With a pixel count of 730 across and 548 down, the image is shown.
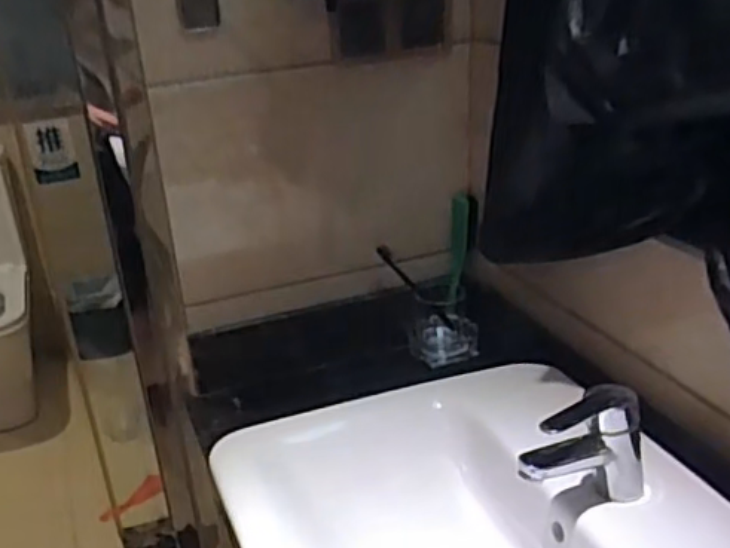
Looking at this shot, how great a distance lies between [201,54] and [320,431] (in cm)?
50.8

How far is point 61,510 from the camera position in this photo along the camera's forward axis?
211.2 centimetres

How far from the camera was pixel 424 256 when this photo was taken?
1.285 m

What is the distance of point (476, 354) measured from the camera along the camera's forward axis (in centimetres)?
129.8

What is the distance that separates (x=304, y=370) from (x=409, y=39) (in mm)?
482

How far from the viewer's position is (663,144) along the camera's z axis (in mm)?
804

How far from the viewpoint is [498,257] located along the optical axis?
107.3 cm

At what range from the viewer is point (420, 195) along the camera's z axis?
4.147 feet

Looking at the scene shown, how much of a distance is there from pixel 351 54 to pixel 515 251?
0.357m

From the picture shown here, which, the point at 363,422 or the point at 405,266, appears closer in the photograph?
the point at 363,422

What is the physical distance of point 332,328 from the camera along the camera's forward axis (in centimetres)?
126.4

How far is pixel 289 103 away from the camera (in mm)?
1171

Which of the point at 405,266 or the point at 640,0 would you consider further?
the point at 405,266

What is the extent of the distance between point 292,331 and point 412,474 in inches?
14.59

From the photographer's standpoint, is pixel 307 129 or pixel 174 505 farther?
pixel 174 505

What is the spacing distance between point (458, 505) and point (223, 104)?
604 millimetres

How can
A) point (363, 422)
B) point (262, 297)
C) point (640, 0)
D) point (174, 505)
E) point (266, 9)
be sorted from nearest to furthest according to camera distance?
point (640, 0) → point (363, 422) → point (266, 9) → point (262, 297) → point (174, 505)

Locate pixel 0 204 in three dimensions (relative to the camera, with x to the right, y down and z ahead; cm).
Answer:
(-117.9, -22.1, 267.8)

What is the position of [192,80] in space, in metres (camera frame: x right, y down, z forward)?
(-0.224, -0.242, 1.110)

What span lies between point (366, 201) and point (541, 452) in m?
0.551

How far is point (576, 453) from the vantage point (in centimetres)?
78.0

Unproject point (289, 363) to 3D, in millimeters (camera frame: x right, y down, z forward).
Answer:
(-116, 136, 1247)

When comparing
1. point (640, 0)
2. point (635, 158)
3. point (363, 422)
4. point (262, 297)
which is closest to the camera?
point (640, 0)
